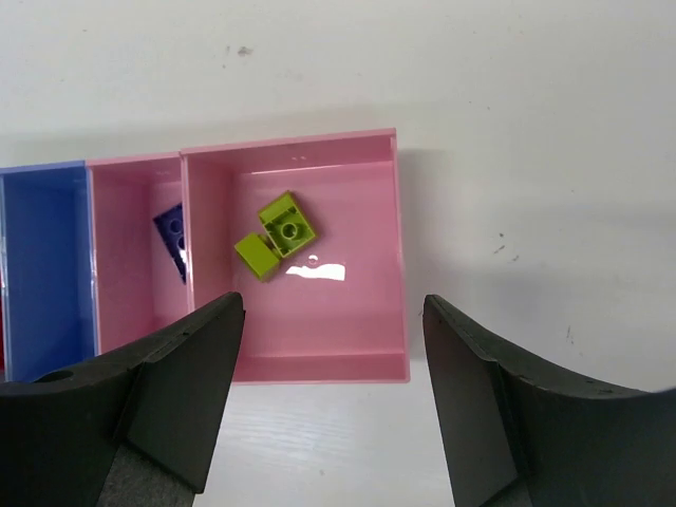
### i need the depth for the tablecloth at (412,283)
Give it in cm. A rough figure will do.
tablecloth not found

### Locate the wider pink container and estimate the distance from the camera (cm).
(317,327), 35 cm

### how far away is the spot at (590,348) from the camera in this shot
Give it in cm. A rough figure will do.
32 cm

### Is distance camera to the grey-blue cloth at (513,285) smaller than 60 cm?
not in the image

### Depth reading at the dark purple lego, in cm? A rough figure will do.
35 cm

